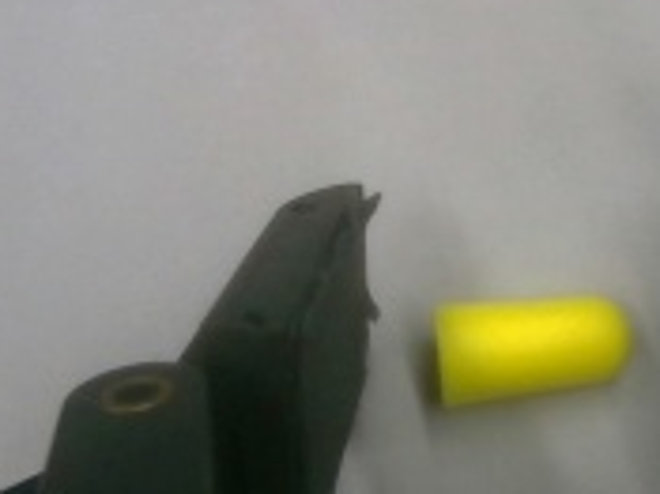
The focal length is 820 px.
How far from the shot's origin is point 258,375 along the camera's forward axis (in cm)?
6.9

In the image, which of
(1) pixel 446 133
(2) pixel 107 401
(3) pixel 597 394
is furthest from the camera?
(1) pixel 446 133

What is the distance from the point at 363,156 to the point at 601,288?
0.133 ft

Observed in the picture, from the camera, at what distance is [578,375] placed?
0.323 ft

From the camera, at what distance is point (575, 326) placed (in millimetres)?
97

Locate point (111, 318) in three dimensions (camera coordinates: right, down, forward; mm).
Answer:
(-29, 10, 121)

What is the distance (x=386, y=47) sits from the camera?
0.133 metres

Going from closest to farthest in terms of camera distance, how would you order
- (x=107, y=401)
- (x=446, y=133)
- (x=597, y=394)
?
(x=107, y=401), (x=597, y=394), (x=446, y=133)

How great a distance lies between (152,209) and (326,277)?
58mm

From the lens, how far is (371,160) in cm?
12.5

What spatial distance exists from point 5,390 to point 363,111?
0.063 meters

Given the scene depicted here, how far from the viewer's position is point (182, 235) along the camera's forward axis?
125mm

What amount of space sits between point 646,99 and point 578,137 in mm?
13

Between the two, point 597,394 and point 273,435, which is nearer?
point 273,435

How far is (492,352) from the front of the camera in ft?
0.317

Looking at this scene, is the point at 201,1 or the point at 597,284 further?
the point at 201,1

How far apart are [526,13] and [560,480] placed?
75 millimetres

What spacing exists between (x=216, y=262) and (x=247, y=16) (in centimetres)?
4.5

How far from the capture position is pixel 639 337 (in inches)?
4.19

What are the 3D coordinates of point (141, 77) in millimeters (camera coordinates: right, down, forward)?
(-30, -28, 139)

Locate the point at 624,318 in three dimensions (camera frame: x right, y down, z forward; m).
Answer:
(0.040, 0.010, 0.108)

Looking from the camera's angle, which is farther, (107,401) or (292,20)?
(292,20)

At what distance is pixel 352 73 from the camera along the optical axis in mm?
132
